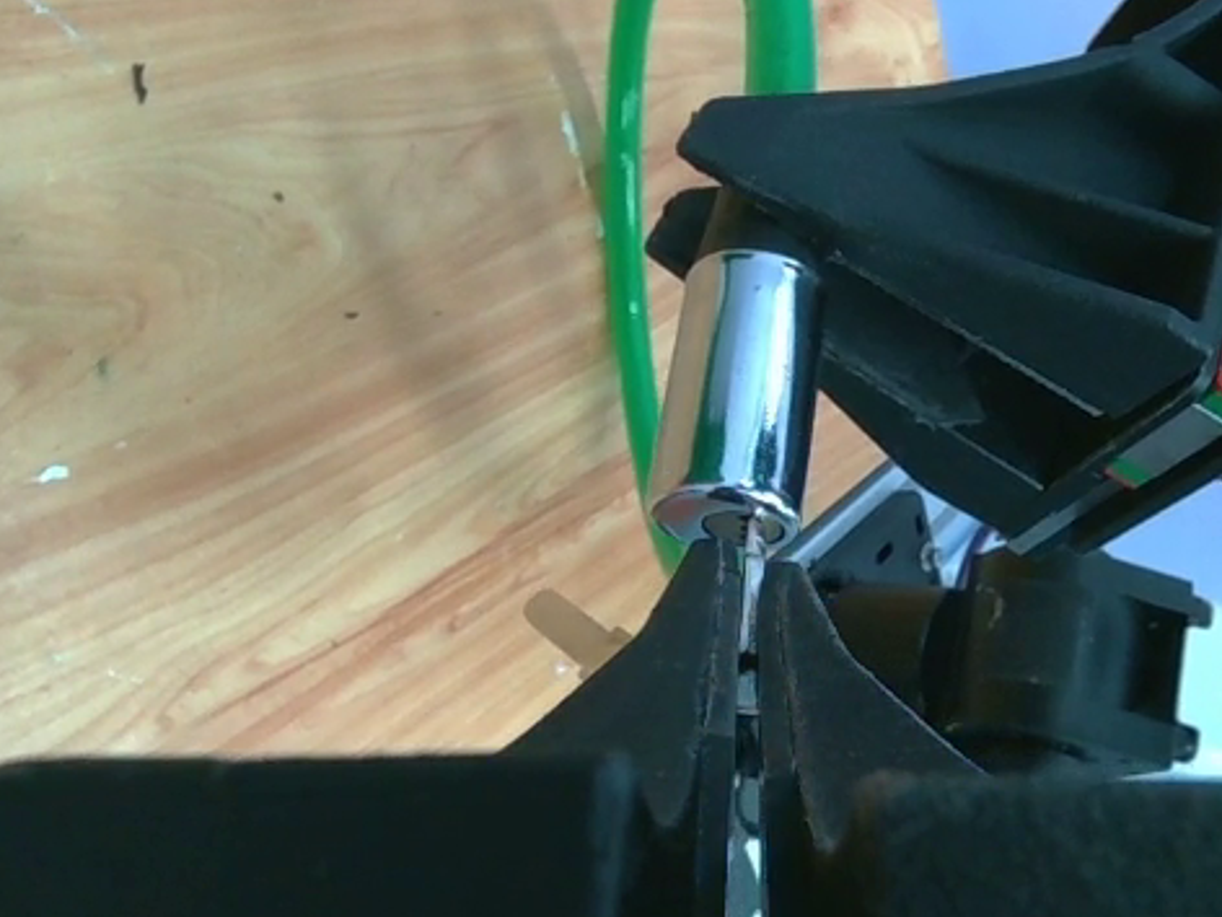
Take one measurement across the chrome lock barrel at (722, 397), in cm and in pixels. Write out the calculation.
Actual span ≈ 2.0 cm
Endpoints: (666, 390), (807, 409)
Apparent span = sqrt((807 - 666)^2 + (409 - 390)^2) = 142 px
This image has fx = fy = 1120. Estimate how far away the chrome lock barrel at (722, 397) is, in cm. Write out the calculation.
Distance = focal length * actual span / apparent span = 1120 * 2.0 / 142 = 15.8 cm
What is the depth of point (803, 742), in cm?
8.4
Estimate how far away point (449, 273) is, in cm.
33.1
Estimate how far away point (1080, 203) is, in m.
0.171
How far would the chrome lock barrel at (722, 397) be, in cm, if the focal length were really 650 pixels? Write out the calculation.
Distance = focal length * actual span / apparent span = 650 * 2.0 / 142 = 9.2 cm
